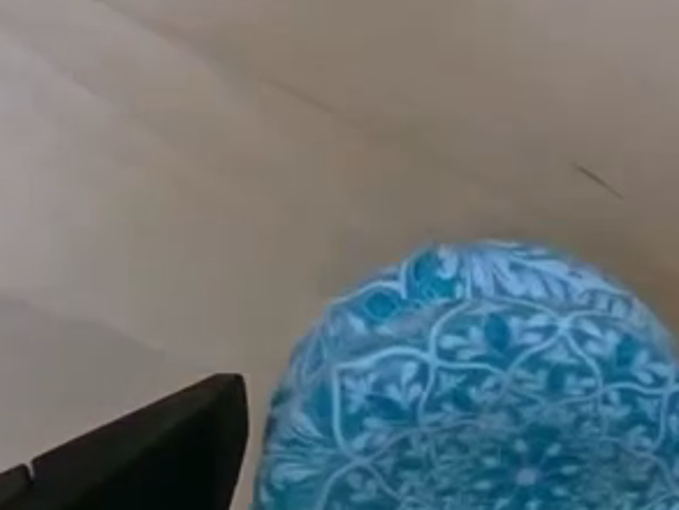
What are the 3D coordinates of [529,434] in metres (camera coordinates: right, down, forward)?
(0.022, 0.020, 0.083)

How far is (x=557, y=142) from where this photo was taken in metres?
0.11

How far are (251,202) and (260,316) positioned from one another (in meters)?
0.02

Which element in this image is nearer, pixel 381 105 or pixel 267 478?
pixel 267 478

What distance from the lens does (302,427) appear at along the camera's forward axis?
0.09 meters

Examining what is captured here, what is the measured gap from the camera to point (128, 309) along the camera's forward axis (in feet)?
0.40

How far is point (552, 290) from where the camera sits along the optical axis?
0.09 m

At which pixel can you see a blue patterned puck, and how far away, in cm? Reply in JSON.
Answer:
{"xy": [494, 469], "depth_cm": 8.5}

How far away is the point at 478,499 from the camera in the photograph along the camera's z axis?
0.09m

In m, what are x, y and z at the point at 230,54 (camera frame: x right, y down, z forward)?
(-0.015, -0.028, 0.108)

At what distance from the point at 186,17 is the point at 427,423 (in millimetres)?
64

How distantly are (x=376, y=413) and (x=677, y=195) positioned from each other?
6.3cm

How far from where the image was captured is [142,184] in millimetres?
115

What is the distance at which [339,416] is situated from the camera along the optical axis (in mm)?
84

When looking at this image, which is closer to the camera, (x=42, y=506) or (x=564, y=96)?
(x=42, y=506)

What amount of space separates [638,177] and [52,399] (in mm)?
101

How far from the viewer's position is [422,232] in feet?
0.38

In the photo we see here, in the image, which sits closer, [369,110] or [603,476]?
[603,476]
